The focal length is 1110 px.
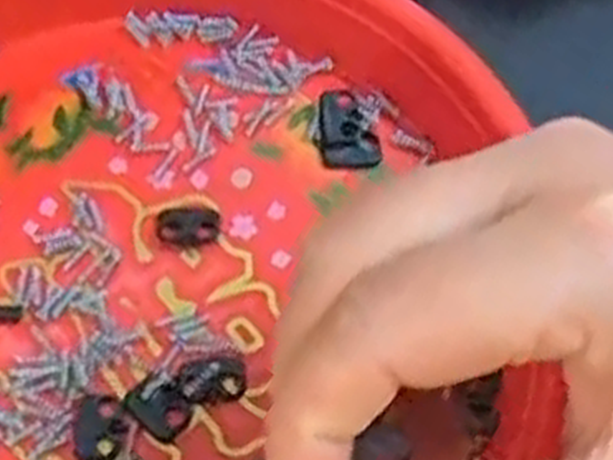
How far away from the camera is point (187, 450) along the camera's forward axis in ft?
0.956

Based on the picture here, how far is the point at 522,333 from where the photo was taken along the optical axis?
18.1 cm

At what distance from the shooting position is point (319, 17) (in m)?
0.334

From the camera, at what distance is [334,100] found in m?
0.329

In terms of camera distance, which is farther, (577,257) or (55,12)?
(55,12)

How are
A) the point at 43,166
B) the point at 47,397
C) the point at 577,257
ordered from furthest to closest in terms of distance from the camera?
the point at 43,166 → the point at 47,397 → the point at 577,257

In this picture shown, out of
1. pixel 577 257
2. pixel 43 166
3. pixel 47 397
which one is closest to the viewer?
pixel 577 257

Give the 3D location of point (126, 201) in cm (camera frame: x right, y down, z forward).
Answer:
(-5.2, -0.8, 32.2)

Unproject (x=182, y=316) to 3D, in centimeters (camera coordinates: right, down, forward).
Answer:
(-3.4, 2.4, 30.7)

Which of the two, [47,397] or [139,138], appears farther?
[139,138]

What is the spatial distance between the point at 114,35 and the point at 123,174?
50 mm

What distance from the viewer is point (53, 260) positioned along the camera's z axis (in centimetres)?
31.3

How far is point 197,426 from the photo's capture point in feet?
0.966

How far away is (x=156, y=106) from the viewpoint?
0.335 meters

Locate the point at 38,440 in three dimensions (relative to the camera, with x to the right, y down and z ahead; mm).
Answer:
(-70, 55, 292)

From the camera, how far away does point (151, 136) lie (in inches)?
13.03

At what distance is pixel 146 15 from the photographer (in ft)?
1.143

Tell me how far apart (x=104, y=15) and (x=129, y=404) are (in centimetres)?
12.6

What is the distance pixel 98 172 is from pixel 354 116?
0.252 ft

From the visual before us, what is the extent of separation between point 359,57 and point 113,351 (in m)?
0.114

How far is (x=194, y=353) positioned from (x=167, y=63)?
0.094m

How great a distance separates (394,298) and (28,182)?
0.171m
